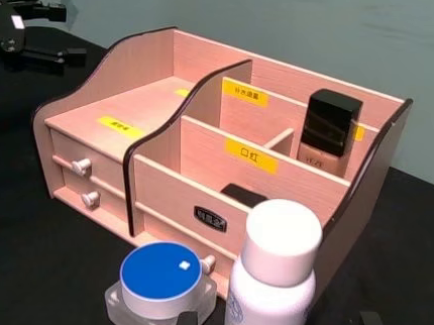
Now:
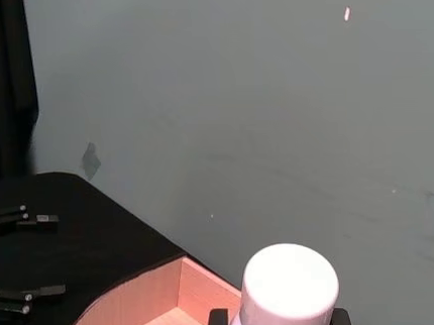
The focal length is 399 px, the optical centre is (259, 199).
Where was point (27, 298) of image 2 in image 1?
[59, 54]
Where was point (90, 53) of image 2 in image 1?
out of view
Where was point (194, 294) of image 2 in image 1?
[186, 59]
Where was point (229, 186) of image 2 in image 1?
[203, 1]
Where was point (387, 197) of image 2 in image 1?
out of view
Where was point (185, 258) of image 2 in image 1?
[175, 30]
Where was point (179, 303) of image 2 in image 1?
[174, 72]
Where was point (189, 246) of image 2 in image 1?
hidden
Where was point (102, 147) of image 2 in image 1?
out of view
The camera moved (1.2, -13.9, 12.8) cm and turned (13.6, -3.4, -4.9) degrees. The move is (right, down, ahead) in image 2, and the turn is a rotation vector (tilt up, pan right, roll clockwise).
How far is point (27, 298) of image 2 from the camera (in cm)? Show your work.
Match in image 1: (59, 54)
Lens distortion: small
With the camera's turn undone = (59, 54) rotated by (-13.6, 3.4, 4.9) degrees = (106, 143)
Disparity in y = 143 - 298 = -155 px
Pixels from centre = 143 - 199 = -56 px
Depth = (focal length * move down - pixels from centre * move ahead) / disparity = (399 * (-13.9) - (-56) * 12.8) / (-155) = (-5546.1 - (-716.8)) / (-155) = -4829.3 / (-155) = 31.2 cm
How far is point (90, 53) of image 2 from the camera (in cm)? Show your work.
Match in image 1: out of view, so can't triangulate
Estimated depth ≈ 69.2 cm
